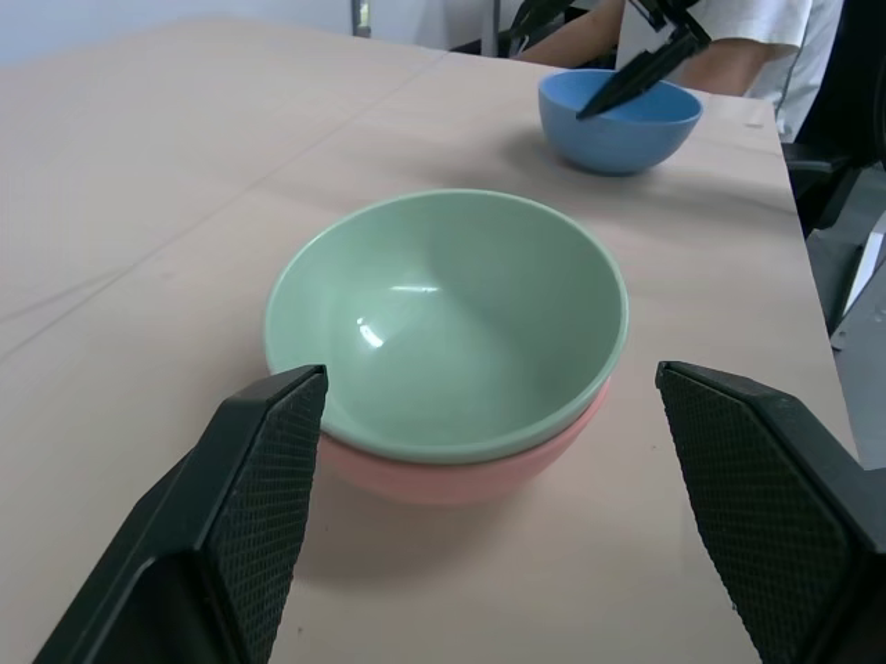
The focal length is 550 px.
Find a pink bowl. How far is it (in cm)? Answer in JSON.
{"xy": [404, 483], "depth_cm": 17.5}
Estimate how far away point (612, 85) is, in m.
0.39
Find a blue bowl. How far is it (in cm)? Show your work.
Pixel: (595, 151)
Edge pixels: (541, 109), (686, 138)
Size in pixels = sqrt((686 - 541)^2 + (138 - 109)^2) = 148 px
Real size ≈ 11.5 cm
Distance from the camera = focal length * real size / size in pixels = 550 * 11.5 / 148 = 42.7 cm
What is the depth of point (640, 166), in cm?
44.4
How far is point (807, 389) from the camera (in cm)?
28.5
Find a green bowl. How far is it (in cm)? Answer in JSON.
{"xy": [463, 311], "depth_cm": 27.0}
